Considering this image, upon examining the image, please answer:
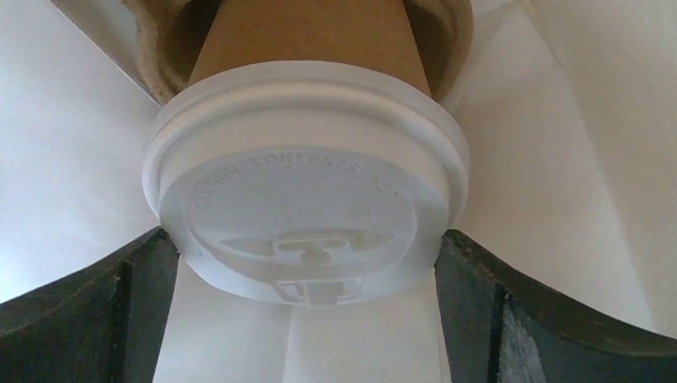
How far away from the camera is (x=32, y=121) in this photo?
0.25 m

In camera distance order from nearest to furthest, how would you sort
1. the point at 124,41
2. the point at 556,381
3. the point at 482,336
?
the point at 556,381 < the point at 482,336 < the point at 124,41

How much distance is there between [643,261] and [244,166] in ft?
0.77

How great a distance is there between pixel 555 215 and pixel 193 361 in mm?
202

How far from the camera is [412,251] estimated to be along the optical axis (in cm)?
14.2

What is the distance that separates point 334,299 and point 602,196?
0.18 meters

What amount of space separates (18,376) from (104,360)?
27 mm

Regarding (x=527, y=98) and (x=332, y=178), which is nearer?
(x=332, y=178)

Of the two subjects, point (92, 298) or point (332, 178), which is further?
point (332, 178)

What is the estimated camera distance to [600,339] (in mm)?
67

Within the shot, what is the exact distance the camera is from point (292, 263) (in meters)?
0.14

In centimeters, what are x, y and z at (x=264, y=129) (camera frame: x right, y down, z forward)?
(-1.7, -1.5, 12.1)

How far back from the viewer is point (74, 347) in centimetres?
8.6

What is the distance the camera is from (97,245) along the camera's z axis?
26.6 centimetres

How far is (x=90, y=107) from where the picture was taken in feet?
0.82

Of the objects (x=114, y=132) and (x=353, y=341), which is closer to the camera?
(x=114, y=132)

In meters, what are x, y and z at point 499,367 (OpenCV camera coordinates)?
(0.029, 0.031, 0.095)

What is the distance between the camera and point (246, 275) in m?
0.14

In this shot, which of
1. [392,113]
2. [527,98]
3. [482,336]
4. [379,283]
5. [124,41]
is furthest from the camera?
[527,98]

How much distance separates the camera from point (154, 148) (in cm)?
12.9

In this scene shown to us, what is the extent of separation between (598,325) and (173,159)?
9.7 cm

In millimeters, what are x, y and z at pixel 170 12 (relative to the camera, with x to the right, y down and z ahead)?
(-68, -72, 207)

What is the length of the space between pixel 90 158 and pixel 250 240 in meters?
0.16
